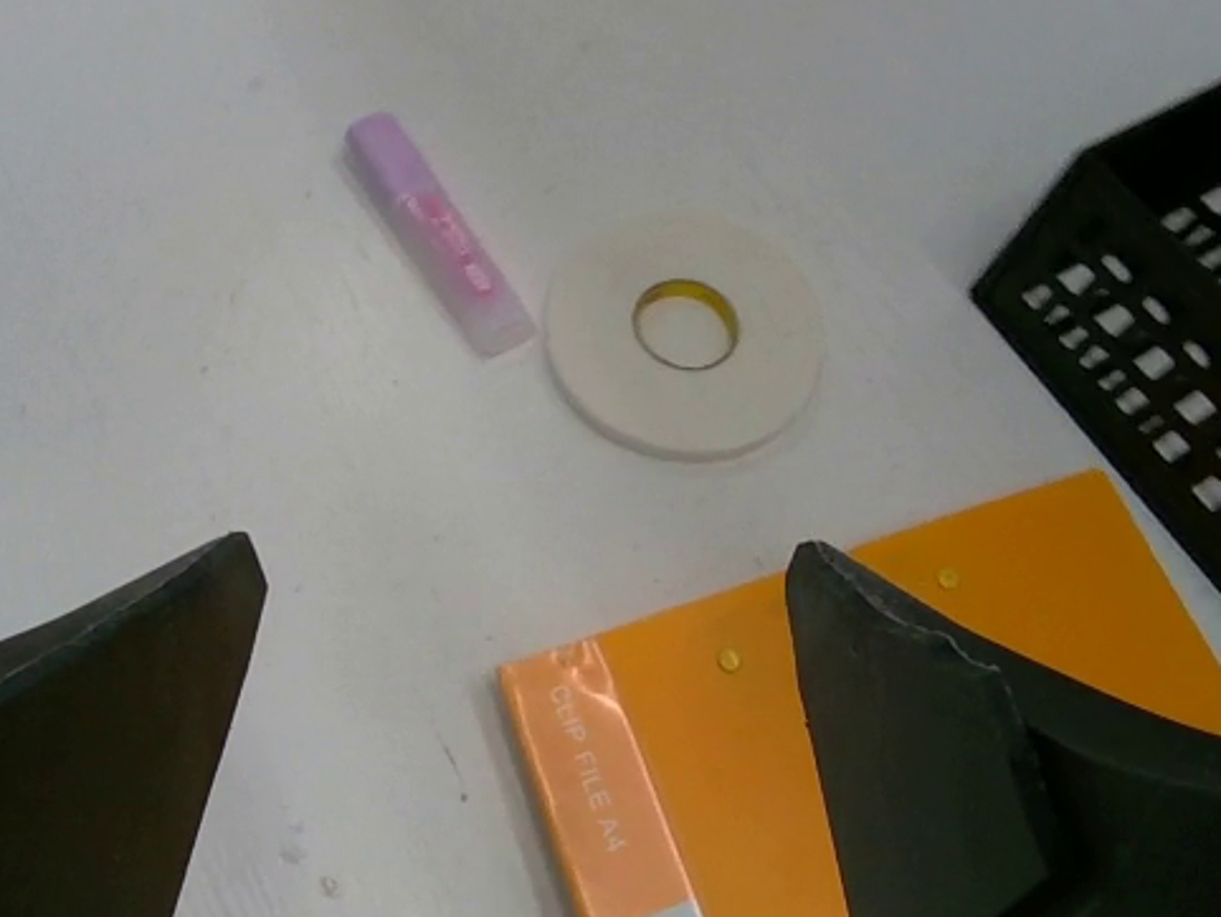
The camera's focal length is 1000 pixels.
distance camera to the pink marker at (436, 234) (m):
0.39
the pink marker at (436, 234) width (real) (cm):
3
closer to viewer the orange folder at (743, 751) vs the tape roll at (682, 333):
orange folder
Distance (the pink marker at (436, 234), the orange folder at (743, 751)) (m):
0.22
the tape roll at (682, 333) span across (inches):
4
